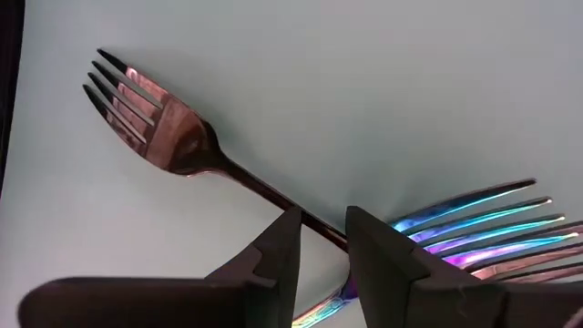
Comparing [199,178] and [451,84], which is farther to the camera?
[199,178]

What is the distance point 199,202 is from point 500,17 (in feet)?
0.38

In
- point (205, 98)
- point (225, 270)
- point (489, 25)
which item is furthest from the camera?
point (205, 98)

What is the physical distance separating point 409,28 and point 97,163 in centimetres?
12.9

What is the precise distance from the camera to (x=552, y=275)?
3.88 inches

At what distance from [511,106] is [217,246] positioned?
0.11m

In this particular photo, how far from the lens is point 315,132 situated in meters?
0.10

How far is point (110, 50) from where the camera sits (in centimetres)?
11.1

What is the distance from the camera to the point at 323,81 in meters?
0.10

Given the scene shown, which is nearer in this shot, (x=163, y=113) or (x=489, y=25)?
(x=489, y=25)

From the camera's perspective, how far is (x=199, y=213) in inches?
4.63

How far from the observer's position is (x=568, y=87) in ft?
0.27

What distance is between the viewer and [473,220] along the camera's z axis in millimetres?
99

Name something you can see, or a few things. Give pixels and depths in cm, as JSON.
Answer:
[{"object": "iridescent blue-purple fork", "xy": [493, 234], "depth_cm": 9.9}, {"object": "dark fork", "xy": [164, 137], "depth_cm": 11.0}]

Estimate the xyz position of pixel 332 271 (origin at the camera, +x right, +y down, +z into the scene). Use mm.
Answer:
(15, 41, 113)

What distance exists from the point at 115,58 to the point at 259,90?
58mm

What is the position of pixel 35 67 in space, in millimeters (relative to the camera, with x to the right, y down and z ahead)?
(-105, -40, 118)

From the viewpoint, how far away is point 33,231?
0.14 metres
